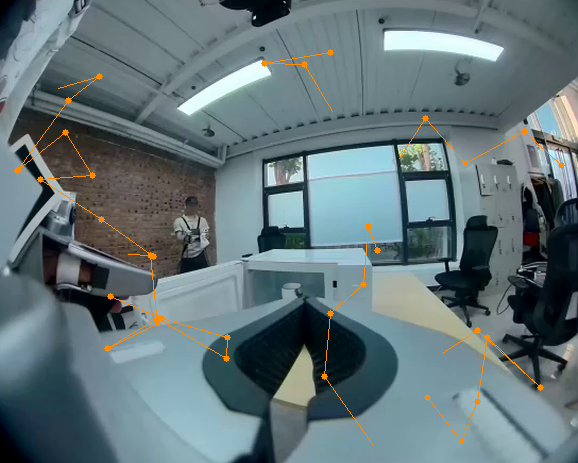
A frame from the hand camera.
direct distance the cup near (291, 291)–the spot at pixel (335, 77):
228 centimetres
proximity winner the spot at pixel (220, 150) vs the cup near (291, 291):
The cup near (291, 291)
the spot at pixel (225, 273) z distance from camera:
50 centimetres
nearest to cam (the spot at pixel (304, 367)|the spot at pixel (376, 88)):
The spot at pixel (304, 367)
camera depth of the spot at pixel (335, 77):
139 centimetres
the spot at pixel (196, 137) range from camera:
269 centimetres
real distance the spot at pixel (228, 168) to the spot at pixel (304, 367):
386 centimetres
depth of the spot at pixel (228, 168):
347 centimetres
